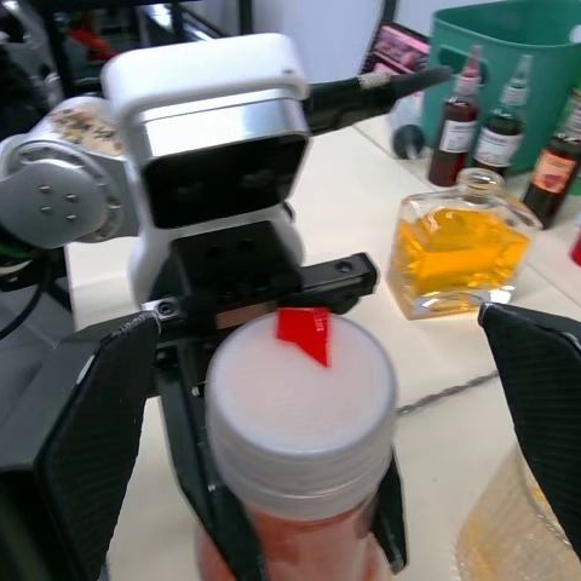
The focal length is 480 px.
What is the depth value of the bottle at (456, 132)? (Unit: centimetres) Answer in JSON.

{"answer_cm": 50.0}

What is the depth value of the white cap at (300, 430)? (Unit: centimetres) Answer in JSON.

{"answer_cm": 8.2}

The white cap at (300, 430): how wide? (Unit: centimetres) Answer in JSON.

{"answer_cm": 3.4}

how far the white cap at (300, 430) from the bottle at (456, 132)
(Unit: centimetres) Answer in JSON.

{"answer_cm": 49.4}

